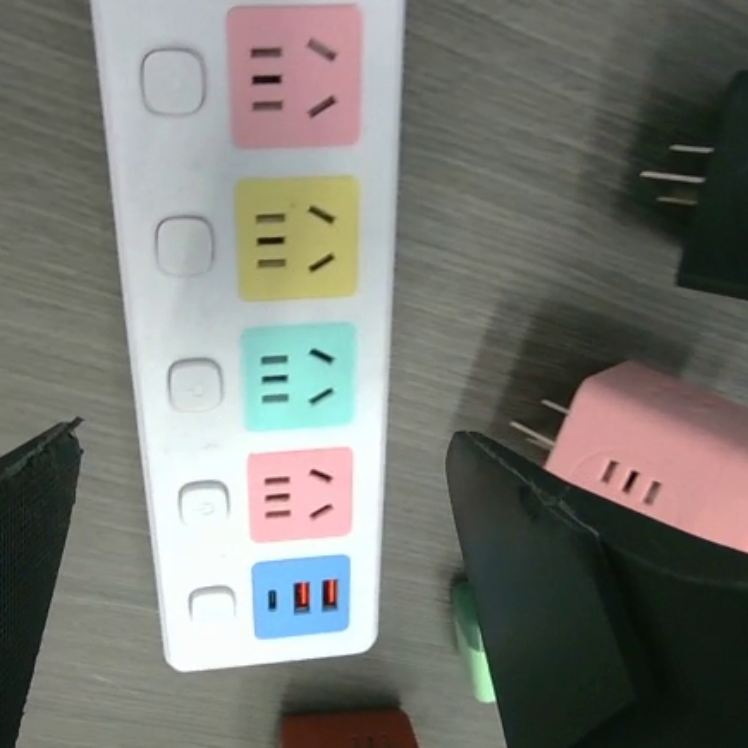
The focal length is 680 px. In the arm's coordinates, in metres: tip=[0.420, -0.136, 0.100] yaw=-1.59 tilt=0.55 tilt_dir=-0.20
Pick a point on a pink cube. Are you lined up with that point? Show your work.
Pink cube: pixel (669, 465)
Where the gripper would land: (250, 367)
Error right in the image ≈ 0.116 m
Error up in the image ≈ -0.023 m
Image right, in the arm's axes = (cos(yaw), sin(yaw)) = (cos(-1.59), sin(-1.59)) = (-0.019, -1.000)
Image up, in the arm's axes = (-sin(yaw), cos(yaw)) = (1.000, -0.019)
Move = error right × image right + error up × image up = 0.116 × (-0.019, -1.000) + (-0.023) × (1.000, -0.019) = (-0.025, -0.116) m
New position = tip + move = (0.420, -0.136) + (-0.025, -0.116) = (0.395, -0.252) m
Distance to move = √((-0.025)² + (-0.116)²) = 0.119 m
Lined up (within 0.02 m)? 0.119 ≥ 0.02, so no
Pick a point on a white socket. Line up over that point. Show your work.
White socket: pixel (183, 516)
Where the gripper would land: (250, 367)
Error right in the image ≈ -0.021 m
Error up in the image ≈ -0.049 m
Image right, in the arm's axes = (cos(yaw), sin(yaw)) = (cos(-1.59), sin(-1.59)) = (-0.019, -1.000)
Image up, in the arm's axes = (-sin(yaw), cos(yaw)) = (1.000, -0.019)
Move = error right × image right + error up × image up = -0.021 × (-0.019, -1.000) + (-0.049) × (1.000, -0.019) = (-0.049, 0.022) m
New position = tip + move = (0.420, -0.136) + (-0.049, 0.022) = (0.371, -0.114) m
Distance to move = √((-0.049)² + 0.022²) = 0.054 m
Lined up before the move (within 0.02 m)? 0.054 ≥ 0.02, so no
